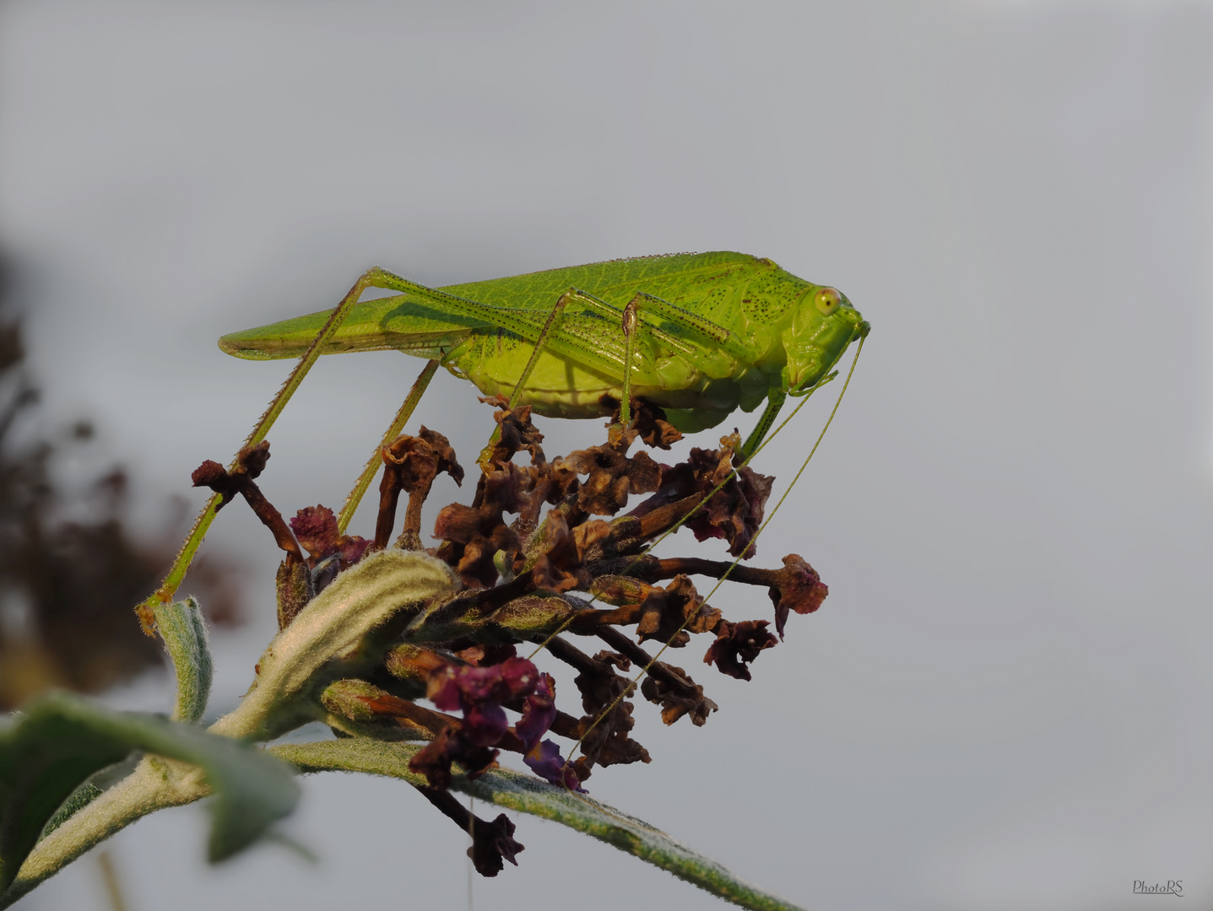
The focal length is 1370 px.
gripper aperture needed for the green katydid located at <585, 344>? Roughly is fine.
8 millimeters.
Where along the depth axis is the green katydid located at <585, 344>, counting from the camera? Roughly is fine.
74 millimeters.
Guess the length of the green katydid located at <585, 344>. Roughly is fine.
35 millimeters.
